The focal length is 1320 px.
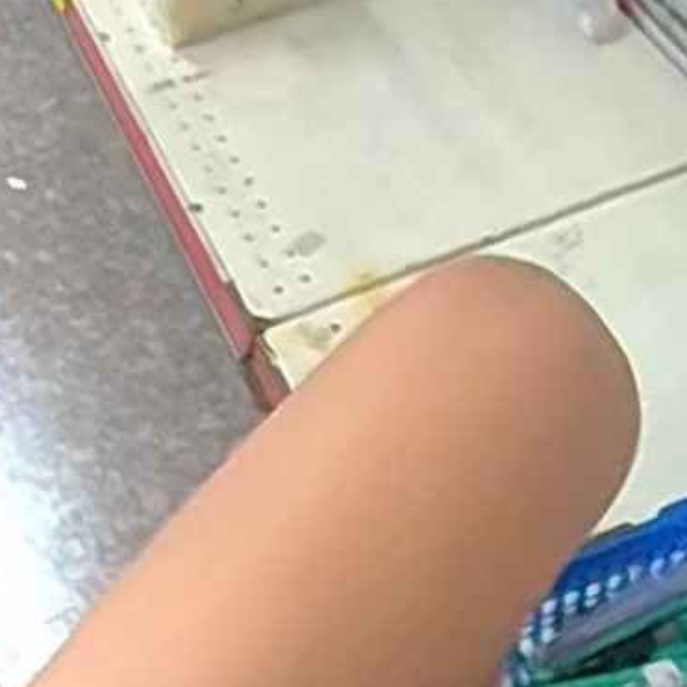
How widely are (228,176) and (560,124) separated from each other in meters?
0.241

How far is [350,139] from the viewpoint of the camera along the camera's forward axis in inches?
38.47

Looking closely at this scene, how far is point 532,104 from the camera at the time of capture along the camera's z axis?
0.964 m

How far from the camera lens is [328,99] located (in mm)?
1003

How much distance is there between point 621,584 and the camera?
659 millimetres

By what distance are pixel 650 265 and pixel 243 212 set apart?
28.0cm

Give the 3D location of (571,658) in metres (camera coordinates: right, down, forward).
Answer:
(0.108, 0.150, 0.644)

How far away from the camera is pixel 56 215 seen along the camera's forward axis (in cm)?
118.9

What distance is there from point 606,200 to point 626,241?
0.039 metres

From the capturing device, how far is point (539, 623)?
2.141 ft

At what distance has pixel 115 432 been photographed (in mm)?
1048

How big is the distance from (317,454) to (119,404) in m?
0.673

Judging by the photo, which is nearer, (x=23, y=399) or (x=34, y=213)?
(x=23, y=399)

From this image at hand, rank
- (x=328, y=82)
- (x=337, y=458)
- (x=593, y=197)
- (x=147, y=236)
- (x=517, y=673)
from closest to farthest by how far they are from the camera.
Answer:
(x=337, y=458) → (x=517, y=673) → (x=593, y=197) → (x=328, y=82) → (x=147, y=236)

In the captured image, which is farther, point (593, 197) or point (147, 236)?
point (147, 236)

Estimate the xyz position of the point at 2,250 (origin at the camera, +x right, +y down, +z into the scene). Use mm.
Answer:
(-302, -82, 1162)

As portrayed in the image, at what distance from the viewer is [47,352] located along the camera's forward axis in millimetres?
1091

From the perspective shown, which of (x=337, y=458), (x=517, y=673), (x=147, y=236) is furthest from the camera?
(x=147, y=236)

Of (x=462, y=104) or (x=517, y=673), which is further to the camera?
(x=462, y=104)

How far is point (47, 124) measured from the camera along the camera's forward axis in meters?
1.293

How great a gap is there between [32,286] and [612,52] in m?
0.517

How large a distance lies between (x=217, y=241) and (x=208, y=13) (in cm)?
22.0

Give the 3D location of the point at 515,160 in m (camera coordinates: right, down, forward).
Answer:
(0.121, -0.130, 0.936)
